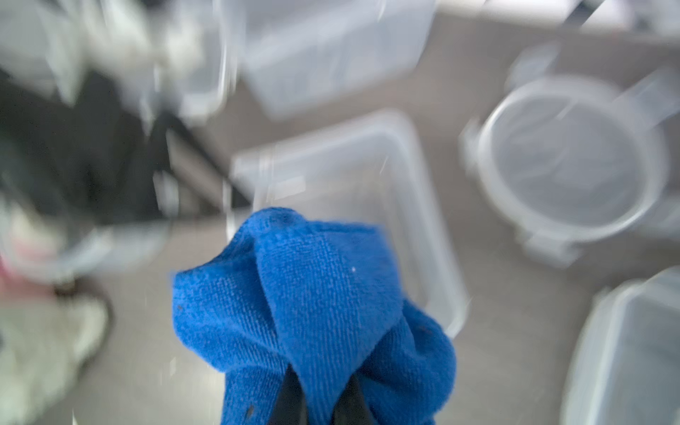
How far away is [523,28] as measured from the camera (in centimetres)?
27.1

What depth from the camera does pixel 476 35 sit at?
27.8 cm

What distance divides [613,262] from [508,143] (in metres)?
0.132

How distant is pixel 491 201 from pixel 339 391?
0.787 feet

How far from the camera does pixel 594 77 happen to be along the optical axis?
24.5cm

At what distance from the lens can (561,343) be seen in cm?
20.5

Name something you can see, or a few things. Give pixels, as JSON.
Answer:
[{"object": "bunched blue cloth", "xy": [312, 301]}]

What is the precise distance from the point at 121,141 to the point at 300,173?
0.588 feet

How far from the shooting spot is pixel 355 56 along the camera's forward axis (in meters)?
0.265

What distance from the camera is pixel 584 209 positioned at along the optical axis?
0.220 metres

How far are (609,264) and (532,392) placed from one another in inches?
4.94

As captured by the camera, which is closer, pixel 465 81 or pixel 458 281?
pixel 458 281

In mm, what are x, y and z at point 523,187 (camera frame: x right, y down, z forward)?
(188, -25, 233)

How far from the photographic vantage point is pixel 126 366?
0.881 ft

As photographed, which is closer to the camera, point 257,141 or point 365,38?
point 365,38

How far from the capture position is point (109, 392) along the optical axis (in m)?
0.266

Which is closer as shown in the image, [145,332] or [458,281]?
[458,281]

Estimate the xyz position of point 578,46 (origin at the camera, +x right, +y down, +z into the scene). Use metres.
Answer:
(0.266, -0.168, 0.256)
